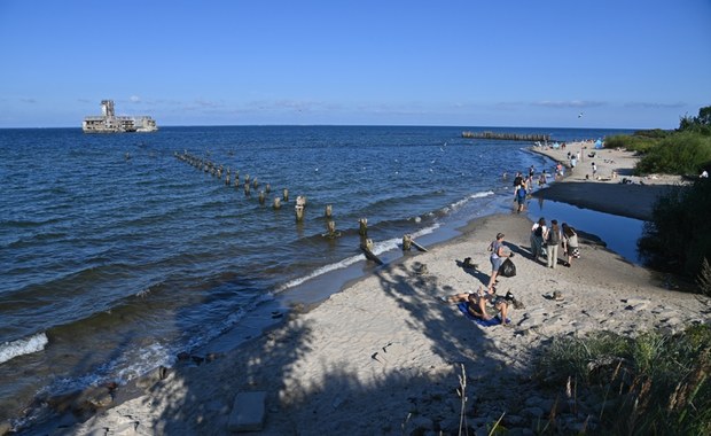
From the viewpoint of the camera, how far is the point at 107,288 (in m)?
15.4

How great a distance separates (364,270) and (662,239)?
441 inches

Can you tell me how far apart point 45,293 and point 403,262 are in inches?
478

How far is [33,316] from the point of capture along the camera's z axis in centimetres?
1332

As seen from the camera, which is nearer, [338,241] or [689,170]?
[338,241]

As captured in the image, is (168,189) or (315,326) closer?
(315,326)

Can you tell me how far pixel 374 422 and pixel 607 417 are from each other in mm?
3545

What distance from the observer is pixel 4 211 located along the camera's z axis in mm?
26000

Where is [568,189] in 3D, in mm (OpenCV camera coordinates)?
(15910, -2101, 35094)

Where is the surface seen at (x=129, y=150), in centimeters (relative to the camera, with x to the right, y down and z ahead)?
(-3508, -1039, 7269)

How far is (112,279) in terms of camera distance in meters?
16.2

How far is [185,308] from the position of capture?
14.1 meters

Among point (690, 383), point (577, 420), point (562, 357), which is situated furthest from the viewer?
point (562, 357)

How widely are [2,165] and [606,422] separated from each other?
2342 inches

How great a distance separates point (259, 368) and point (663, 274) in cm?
1394

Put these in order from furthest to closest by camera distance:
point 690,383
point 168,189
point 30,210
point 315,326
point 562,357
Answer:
point 168,189 → point 30,210 → point 315,326 → point 562,357 → point 690,383

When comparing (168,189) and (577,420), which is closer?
(577,420)

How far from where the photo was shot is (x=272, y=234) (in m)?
23.1

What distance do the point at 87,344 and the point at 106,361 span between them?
127 centimetres

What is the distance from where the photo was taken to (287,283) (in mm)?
16250

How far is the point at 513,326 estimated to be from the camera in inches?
444

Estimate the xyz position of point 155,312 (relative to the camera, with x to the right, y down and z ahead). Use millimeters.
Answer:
(-5841, 2761, 13695)

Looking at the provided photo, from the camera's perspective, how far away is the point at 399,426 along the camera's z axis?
741 centimetres
